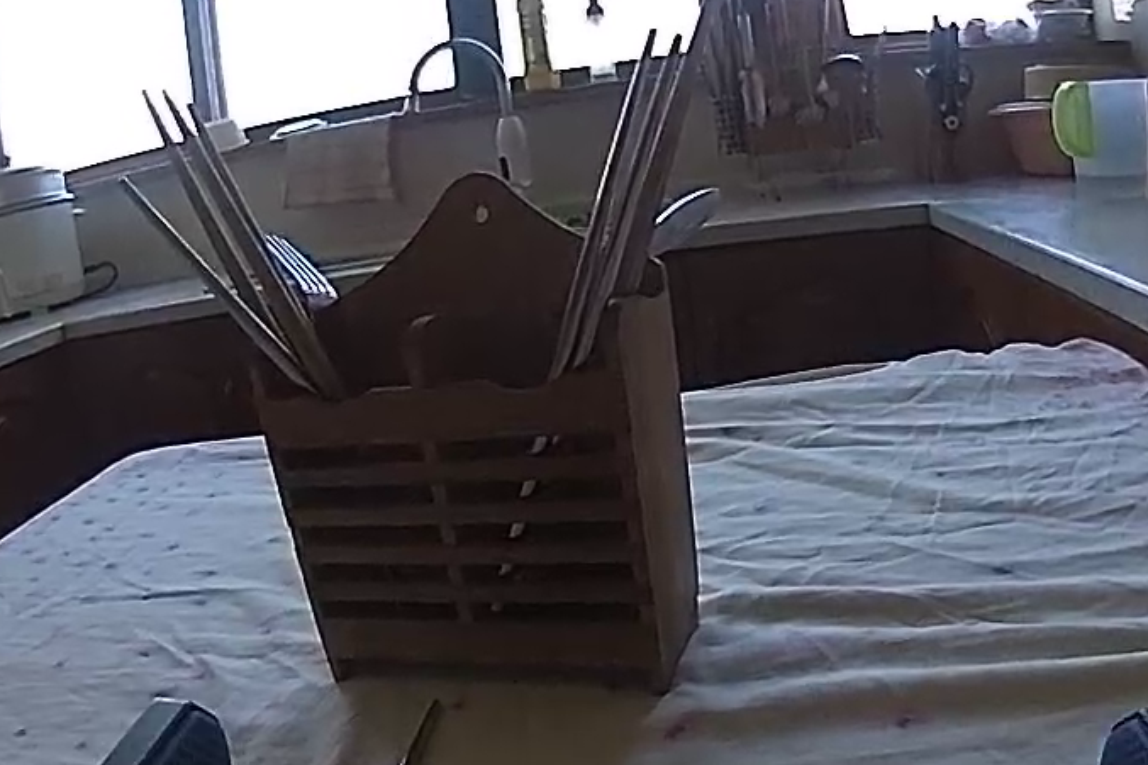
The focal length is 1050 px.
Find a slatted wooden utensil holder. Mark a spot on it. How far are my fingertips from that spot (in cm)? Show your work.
Where the fingertips would meet: at (666, 695), depth: about 12.9 cm
Slatted wooden utensil holder: at (480, 516), depth: about 36.0 cm
Forward = object depth - fingertip depth = 36.0 - 12.9 = 23.1 cm
Right of the fingertips: about -6.3 cm
Down from the fingertips: about 0.2 cm
Straight-line distance = sqrt(forward^2 + right^2 + down^2) = sqrt(23.1^2 + (-6.3)^2 + 0.2^2) = 23.9 cm
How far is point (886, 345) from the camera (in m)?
1.503
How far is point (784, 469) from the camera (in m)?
0.573
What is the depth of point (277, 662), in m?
0.413
